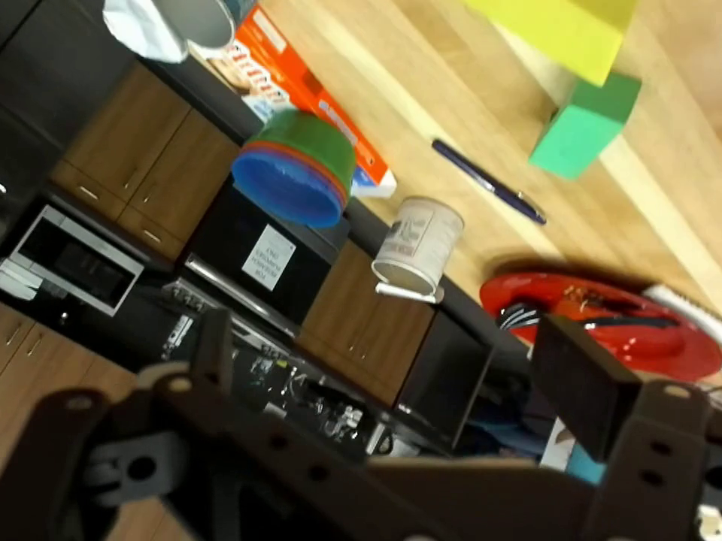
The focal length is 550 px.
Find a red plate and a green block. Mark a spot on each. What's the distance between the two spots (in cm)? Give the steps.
Red plate: at (692, 349), depth ~ 60.9 cm
Green block: at (587, 128), depth ~ 35.6 cm
Gap across the image ~ 31.2 cm
Depth gap = 60.9 - 35.6 = 25.3 cm
Total distance = sqrt(gap across the image**2 + depth gap**2) = sqrt(31.2**2 + 25.3**2) = 40.2 cm
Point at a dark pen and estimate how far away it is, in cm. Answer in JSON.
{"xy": [489, 183], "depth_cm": 52.3}
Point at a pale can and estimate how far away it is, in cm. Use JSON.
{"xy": [420, 236], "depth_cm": 59.4}
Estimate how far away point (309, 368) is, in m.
3.21
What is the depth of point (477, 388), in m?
3.86
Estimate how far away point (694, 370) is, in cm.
63.7
